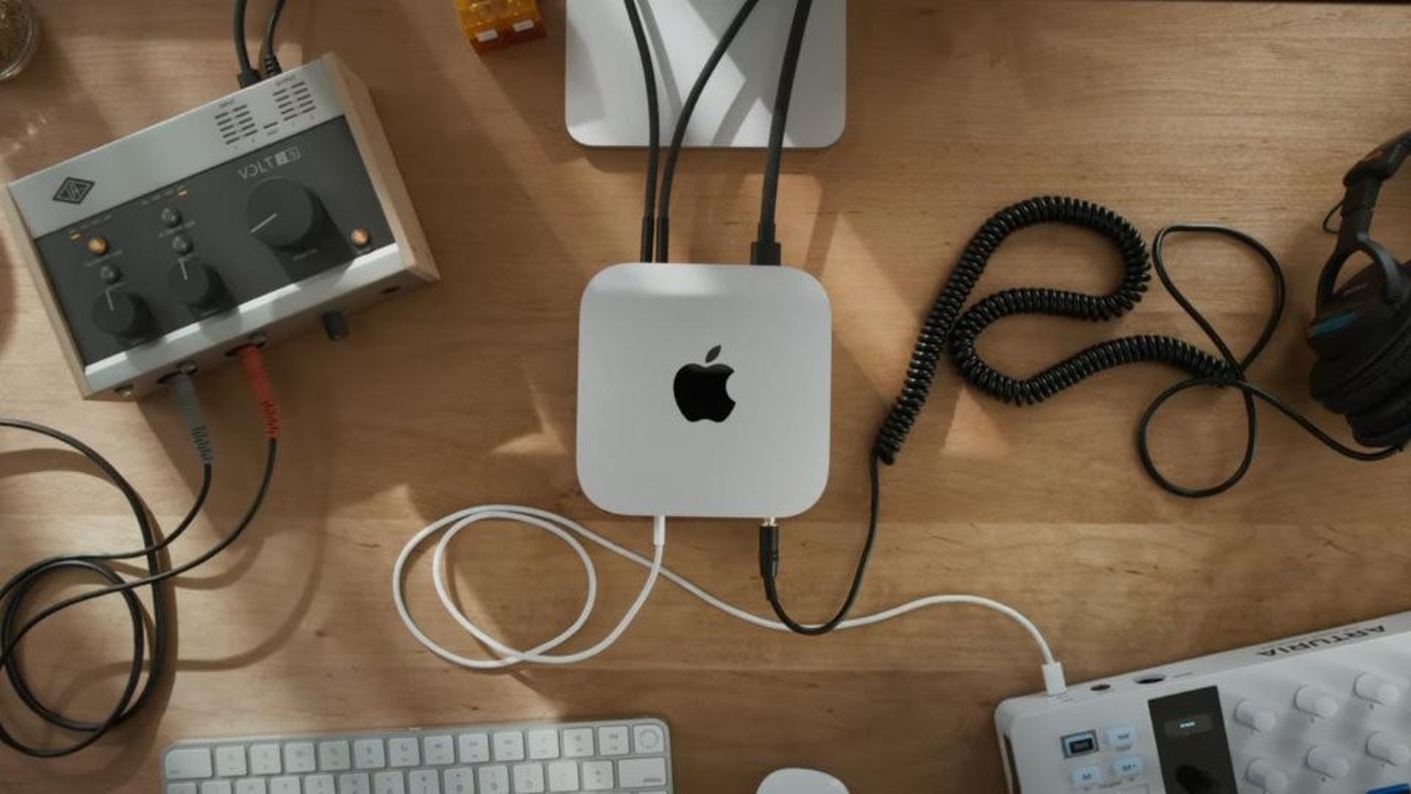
**Find the depth of the white cable located at (x=634, y=610).**
60.2 cm.

**The red cable plug located at (x=260, y=387) — depth?**
59.2 cm.

**How far into the scene is the white mac mini located at (x=704, y=391), counting from the camera?**
57.3 cm.

**Report the depth value at the surface at (x=63, y=49).**
61.8 cm.

**distance camera the surface at (x=1335, y=172)**
61.8 cm.

**Tell me how far into the scene the black cable located at (x=1095, y=356) sits, measured from the camera.**
60.4 cm.

**How far back from the lens is the surface at (x=1175, y=452)?**
61.6 cm.

